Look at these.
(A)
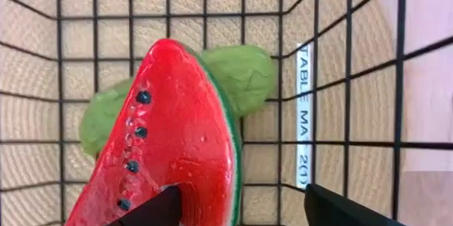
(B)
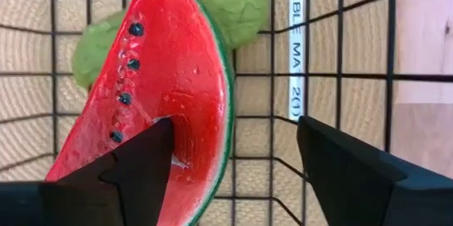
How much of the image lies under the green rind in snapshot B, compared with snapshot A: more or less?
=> More
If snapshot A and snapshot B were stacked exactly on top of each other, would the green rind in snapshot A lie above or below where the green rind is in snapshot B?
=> Below
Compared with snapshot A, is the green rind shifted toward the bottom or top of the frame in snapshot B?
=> Top
